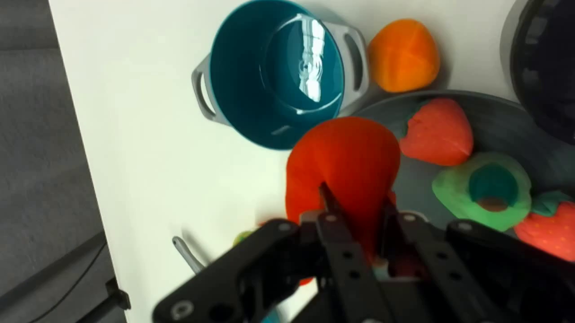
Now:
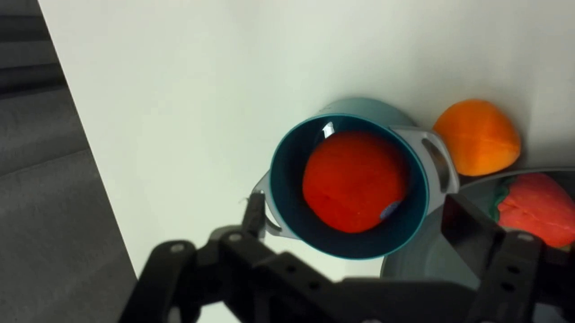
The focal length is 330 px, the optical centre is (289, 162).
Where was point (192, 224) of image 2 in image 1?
[145, 119]
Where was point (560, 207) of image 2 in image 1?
[456, 126]
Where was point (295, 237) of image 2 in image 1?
[227, 123]
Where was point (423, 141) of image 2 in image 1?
[345, 36]
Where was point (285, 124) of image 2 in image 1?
hidden
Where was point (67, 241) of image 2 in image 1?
[30, 137]
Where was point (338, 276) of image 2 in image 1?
[271, 185]
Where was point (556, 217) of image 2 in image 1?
[449, 134]
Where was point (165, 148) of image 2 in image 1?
[126, 35]
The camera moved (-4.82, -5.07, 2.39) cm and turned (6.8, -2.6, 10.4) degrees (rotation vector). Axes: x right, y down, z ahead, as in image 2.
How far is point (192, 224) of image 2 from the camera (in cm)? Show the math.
In image 1: (145, 119)
Lens distortion: small
Without the rotation = (145, 119) rotated by (-6.8, 2.6, -10.4) degrees = (161, 183)
Parallax in y = 183 − 224 = -41 px
Pixels from centre = 183 − 162 = 21 px
Depth = (focal length × move down − pixels from centre × move ahead) / parallax = (330 × (-5.07) − 21 × 2.39) / (-41) = (-1673.1 − 50.19) / (-41) = -1723.29 / (-41) = 42.0 cm
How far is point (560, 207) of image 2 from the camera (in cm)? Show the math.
In image 1: (456, 126)
Lens distortion: small
Without the rotation = (456, 126) rotated by (-6.8, 2.6, -10.4) degrees = (467, 133)
Parallax in x = 467 − 560 = -93 px
Pixels from centre = 467 − 289 = 178 px
Depth = (focal length × move right − pixels from centre × move ahead) / parallax = (330 × (-4.82) − 178 × 2.39) / (-93) = (-1590.6 − 425.42) / (-93) = -2016.02 / (-93) = 21.7 cm
